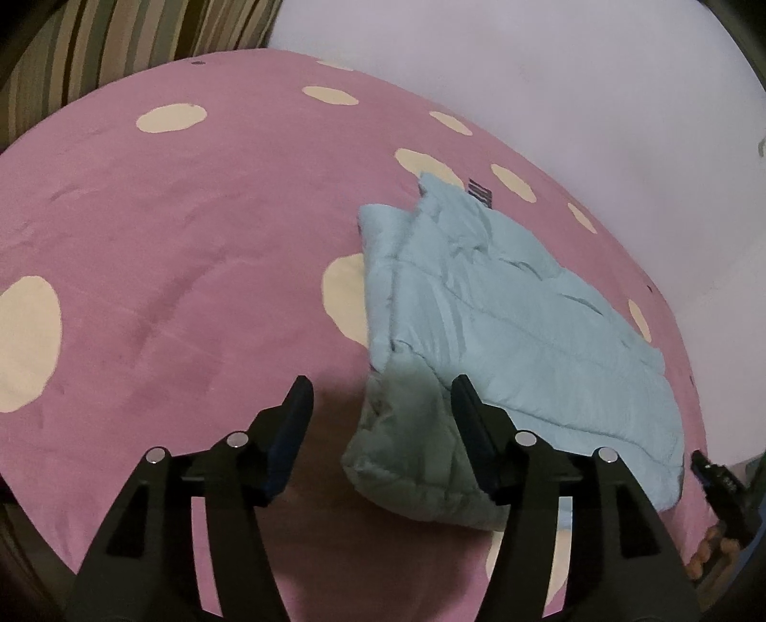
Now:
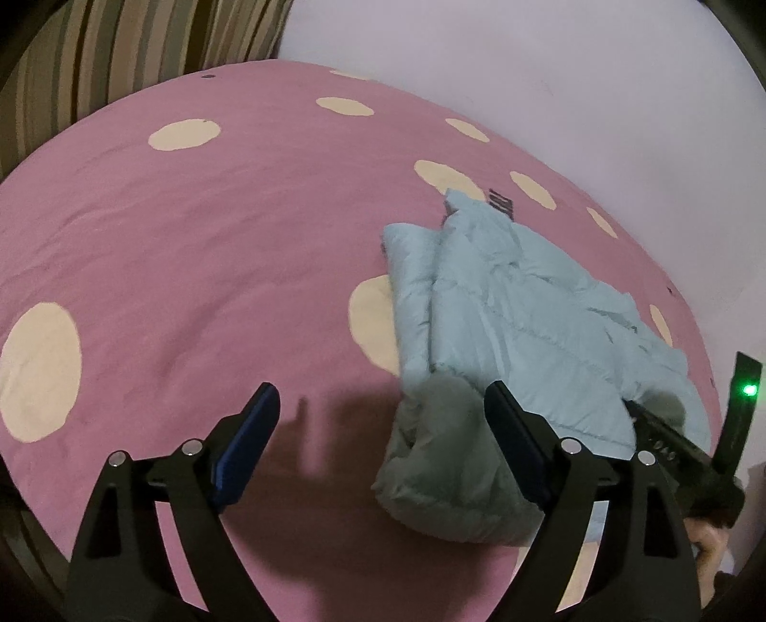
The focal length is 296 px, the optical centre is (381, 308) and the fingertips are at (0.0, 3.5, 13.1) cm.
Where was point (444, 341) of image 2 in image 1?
[400, 318]
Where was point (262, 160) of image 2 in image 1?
[244, 143]
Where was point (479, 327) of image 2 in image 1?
[434, 307]
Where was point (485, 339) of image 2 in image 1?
[440, 319]
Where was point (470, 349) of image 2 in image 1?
[425, 327]
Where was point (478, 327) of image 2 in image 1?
[433, 307]
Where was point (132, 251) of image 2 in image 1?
[113, 227]
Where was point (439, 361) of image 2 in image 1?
[397, 338]
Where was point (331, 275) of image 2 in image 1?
[305, 251]
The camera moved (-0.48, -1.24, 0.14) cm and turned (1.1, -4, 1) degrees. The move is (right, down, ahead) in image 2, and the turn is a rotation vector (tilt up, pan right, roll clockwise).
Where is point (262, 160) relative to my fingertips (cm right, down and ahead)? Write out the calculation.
Same point in image 1: (244, 143)
Lens distortion: too large to triangulate
Depth by eye: about 26.7 cm
Right of the camera: about -12.8 cm
Down from the camera: about -15.8 cm
Offset = (right, down, depth) - fingertips = (-12.8, -15.8, 26.7) - (0.0, 3.5, 13.1) = (-12.8, -19.3, 13.6) cm
Would closing now pinch that exact spot? no
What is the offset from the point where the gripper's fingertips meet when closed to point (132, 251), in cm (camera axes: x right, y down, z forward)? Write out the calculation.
Same point in image 1: (113, 227)
Lens distortion: too large to triangulate
Depth by eye: about 15.8 cm
Right of the camera: about -18.5 cm
Down from the camera: about -4.2 cm
Offset = (right, down, depth) - fingertips = (-18.5, -4.2, 15.8) - (0.0, 3.5, 13.1) = (-18.5, -7.7, 2.7) cm
Would closing now pinch that exact spot? no
